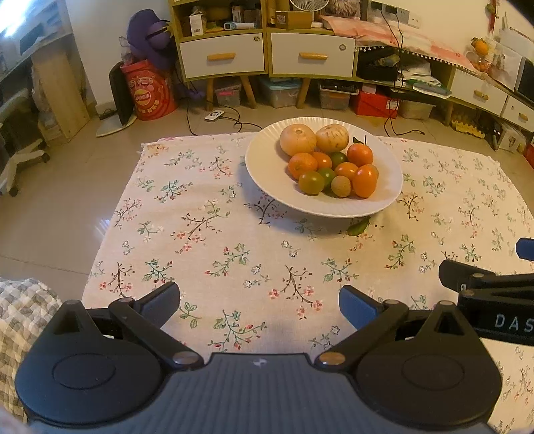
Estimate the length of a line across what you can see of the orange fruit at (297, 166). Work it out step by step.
Physical span ≈ 3.7 cm
Edge pixels: (289, 171), (313, 157)
Span in pixels = √((313 - 289)² + (171 - 157)²) = 28 px
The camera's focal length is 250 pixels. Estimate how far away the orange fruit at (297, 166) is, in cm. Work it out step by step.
Depth = focal length · physical span / span in pixels = 250 · 3.7 / 28 = 33.0 cm
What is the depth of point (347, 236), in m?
0.286
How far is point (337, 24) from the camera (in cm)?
76.8
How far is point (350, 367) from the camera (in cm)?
5.7
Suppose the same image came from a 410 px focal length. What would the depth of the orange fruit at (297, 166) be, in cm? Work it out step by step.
Depth = focal length · physical span / span in pixels = 410 · 3.7 / 28 = 54.2 cm
